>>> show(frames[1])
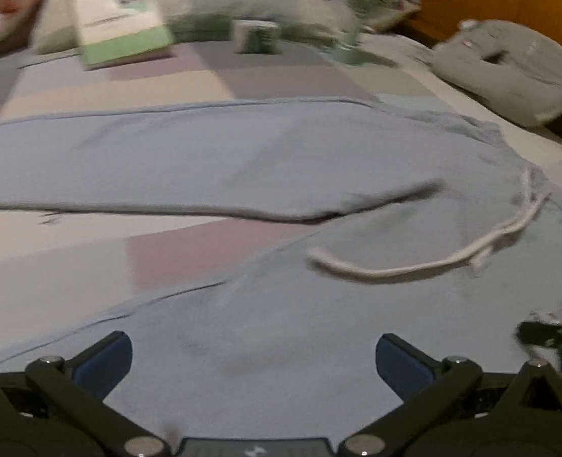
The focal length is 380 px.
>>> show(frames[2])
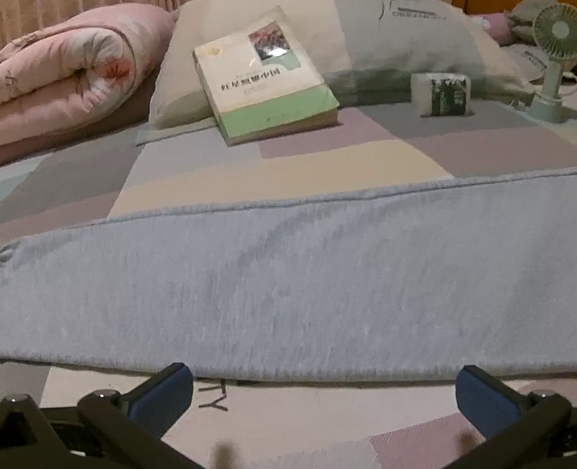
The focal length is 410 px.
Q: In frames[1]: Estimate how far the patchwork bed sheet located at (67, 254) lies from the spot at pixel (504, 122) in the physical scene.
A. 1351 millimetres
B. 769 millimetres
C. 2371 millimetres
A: B.
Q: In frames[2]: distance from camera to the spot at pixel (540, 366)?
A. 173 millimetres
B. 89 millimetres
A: A.
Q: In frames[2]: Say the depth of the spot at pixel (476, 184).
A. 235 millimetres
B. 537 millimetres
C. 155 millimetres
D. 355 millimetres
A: D.
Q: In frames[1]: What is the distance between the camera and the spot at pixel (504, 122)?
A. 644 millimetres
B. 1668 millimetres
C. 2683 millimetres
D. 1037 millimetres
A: A.
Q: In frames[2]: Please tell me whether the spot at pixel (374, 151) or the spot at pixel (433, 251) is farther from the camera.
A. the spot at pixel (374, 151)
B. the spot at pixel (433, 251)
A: A.
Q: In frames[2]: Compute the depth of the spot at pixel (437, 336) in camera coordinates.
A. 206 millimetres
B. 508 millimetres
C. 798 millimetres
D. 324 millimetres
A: A.
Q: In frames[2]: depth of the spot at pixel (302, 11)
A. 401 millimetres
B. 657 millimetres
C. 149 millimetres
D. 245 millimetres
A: B.
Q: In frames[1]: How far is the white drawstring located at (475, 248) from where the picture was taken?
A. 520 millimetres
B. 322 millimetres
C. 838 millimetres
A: B.
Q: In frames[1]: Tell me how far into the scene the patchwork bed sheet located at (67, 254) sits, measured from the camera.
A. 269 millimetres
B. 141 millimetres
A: A.
